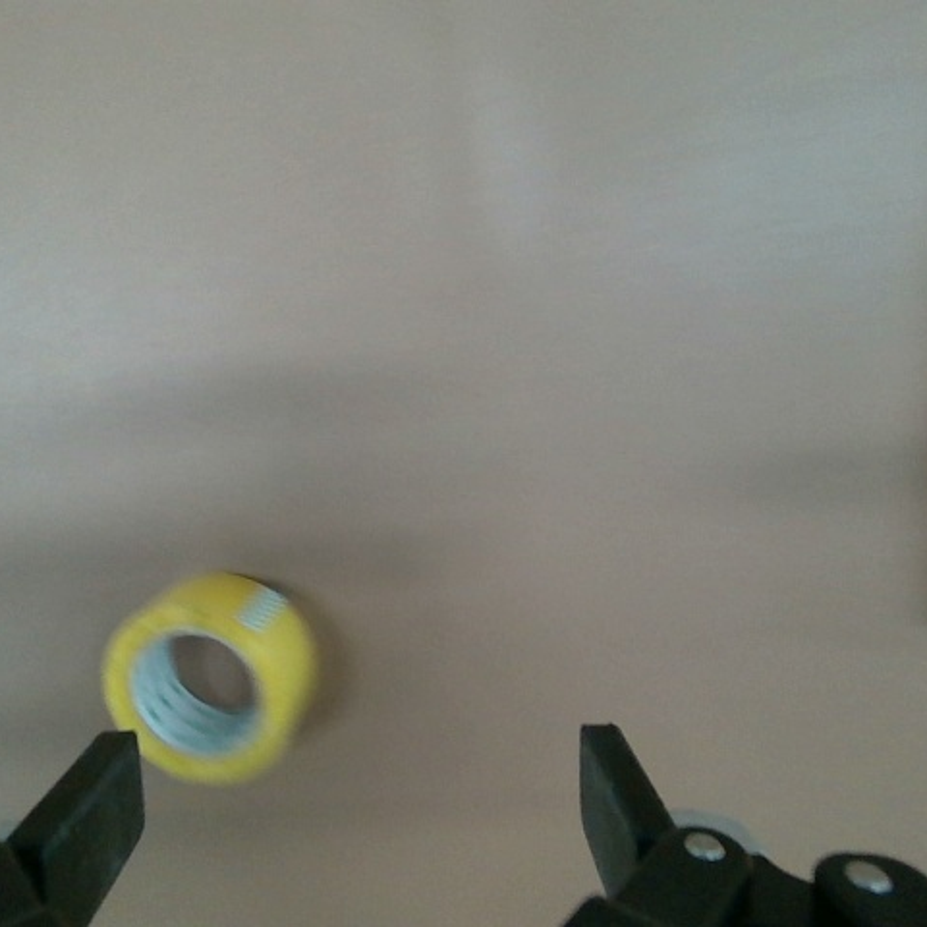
[request] Should you shift left or right to be lined up with the tape located at (211, 676)?
[reply] Left.
[request] Along the gripper's pointing direction, how far is the fingertip plane from the tape located at (211, 676)? Say it as you would aloud.
[reply] Twenty-five centimetres.
